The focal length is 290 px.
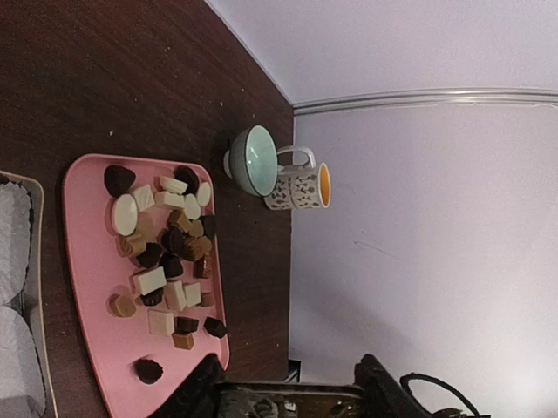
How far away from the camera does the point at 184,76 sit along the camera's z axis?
355 millimetres

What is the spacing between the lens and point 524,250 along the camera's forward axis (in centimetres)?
56.4

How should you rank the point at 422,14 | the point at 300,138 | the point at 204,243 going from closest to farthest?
the point at 204,243
the point at 422,14
the point at 300,138

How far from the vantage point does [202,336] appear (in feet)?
1.226

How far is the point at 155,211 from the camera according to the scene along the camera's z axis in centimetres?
30.9

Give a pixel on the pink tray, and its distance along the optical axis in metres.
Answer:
[87,261], 0.222 metres

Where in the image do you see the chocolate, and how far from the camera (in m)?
(170, 239), 0.307 m

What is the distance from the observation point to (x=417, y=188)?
27.00 inches

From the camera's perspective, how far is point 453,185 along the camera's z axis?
2.143 ft

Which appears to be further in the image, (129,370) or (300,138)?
(300,138)

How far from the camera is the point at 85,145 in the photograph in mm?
224

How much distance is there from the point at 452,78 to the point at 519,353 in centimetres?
72.5

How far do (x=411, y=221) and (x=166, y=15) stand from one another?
66.2cm

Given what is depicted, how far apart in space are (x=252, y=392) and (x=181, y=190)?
28.1 centimetres

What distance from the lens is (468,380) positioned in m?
0.565

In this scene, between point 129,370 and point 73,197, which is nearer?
point 73,197

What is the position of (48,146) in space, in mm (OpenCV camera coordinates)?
(-201, -60, 186)

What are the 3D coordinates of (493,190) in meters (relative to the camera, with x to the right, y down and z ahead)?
(0.522, -0.070, 0.612)

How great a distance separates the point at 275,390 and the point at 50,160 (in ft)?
0.808
